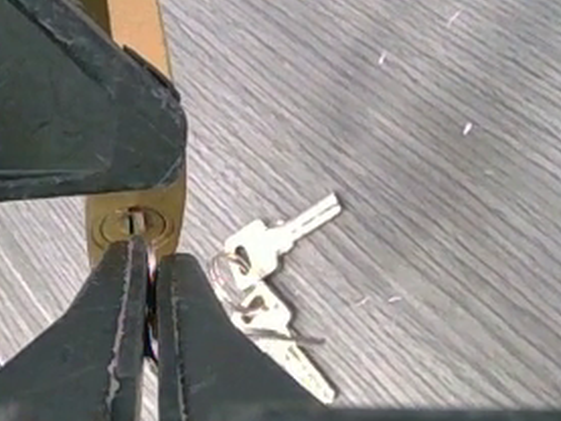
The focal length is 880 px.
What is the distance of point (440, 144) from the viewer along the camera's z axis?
0.803 ft

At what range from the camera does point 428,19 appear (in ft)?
0.83

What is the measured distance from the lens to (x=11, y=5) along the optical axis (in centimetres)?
11.0

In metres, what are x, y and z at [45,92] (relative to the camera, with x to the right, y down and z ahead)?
(-0.033, -0.016, 0.118)

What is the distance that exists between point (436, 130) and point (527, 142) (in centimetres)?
2.5

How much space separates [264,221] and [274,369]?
177 millimetres

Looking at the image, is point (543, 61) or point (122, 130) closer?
point (122, 130)

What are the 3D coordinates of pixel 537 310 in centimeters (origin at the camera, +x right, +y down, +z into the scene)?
(6.2, 2.4, 22.5)

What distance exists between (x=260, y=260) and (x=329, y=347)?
0.03 m

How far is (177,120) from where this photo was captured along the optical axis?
129mm

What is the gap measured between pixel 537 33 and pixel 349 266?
80mm

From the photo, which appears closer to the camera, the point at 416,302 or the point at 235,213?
the point at 416,302

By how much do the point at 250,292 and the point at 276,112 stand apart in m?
0.06

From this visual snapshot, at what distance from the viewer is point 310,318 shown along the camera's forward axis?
10.14 inches

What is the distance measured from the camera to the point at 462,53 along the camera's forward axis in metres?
0.25

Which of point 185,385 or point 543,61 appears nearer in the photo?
point 185,385

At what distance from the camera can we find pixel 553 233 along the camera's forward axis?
0.23m

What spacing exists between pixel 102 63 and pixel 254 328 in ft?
0.51

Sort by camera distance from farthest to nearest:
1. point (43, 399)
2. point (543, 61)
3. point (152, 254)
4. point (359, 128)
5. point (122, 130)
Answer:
point (359, 128) > point (543, 61) > point (152, 254) > point (122, 130) > point (43, 399)

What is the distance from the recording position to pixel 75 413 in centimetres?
7.8

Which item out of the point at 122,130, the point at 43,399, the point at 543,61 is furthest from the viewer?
the point at 543,61

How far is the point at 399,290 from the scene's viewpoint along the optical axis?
244 millimetres

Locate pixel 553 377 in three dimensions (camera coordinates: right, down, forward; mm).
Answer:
(64, 40, 220)
